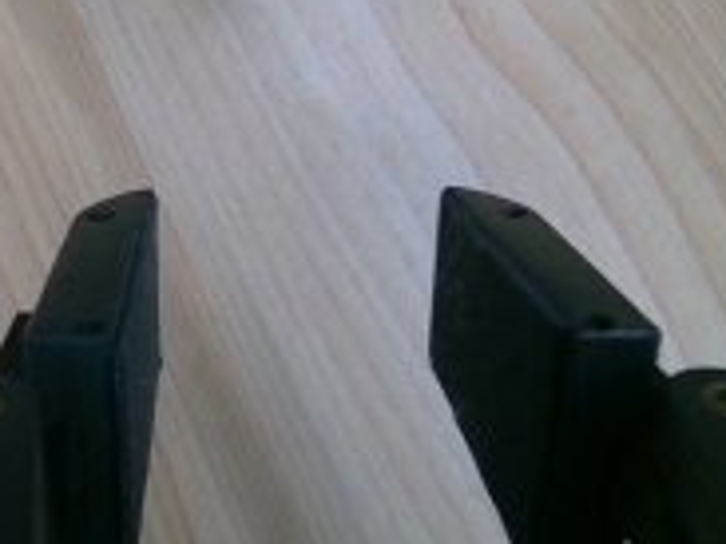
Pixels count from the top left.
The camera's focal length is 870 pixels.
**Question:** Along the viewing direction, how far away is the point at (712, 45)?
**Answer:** That's 0.194 m.

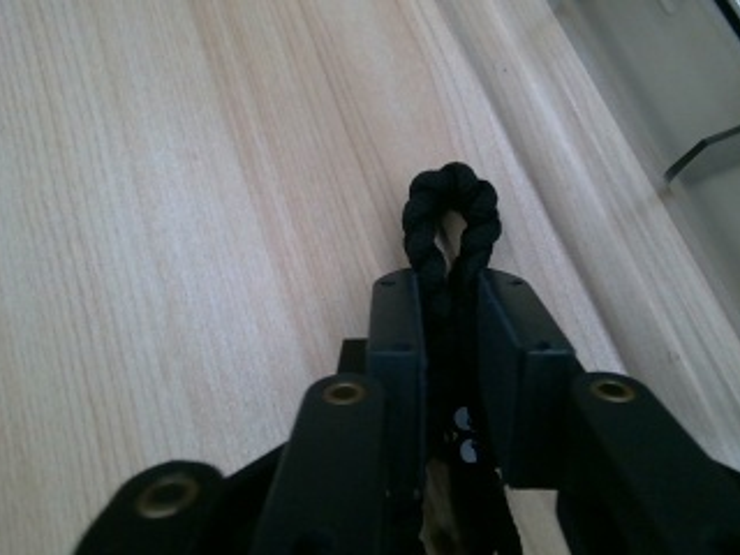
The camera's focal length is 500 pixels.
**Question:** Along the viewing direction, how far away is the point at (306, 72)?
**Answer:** That's 0.135 m.

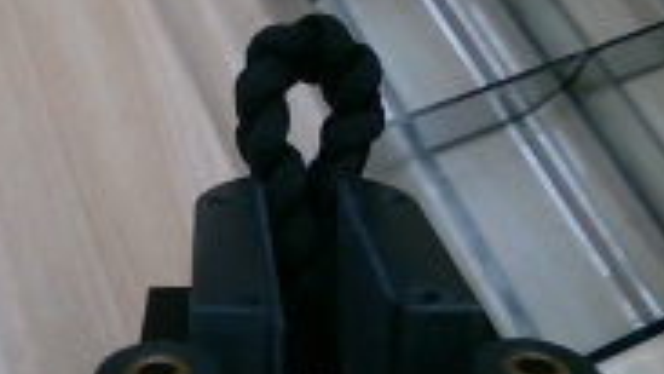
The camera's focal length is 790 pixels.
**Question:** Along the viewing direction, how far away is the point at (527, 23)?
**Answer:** That's 0.231 m.

